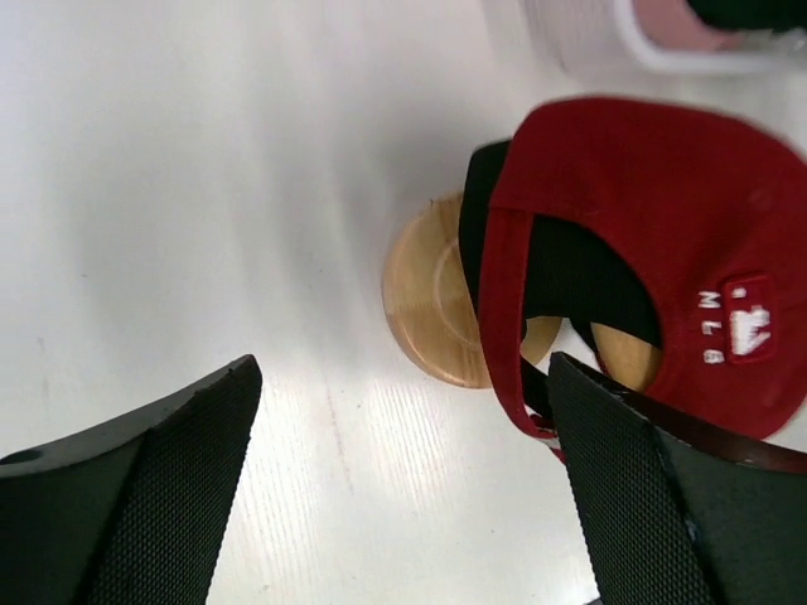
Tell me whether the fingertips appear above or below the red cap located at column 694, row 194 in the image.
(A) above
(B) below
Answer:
(B) below
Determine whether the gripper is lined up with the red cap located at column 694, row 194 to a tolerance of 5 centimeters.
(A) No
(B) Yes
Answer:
(A) No
